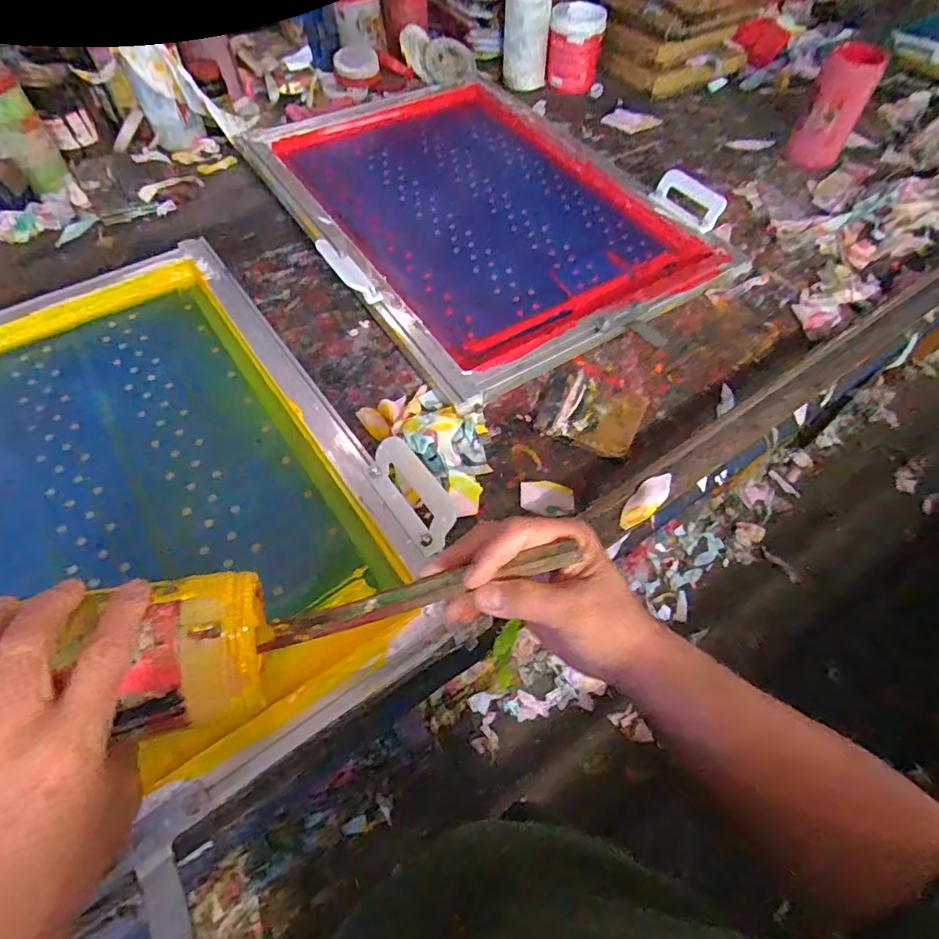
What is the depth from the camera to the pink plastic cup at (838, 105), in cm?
93.0
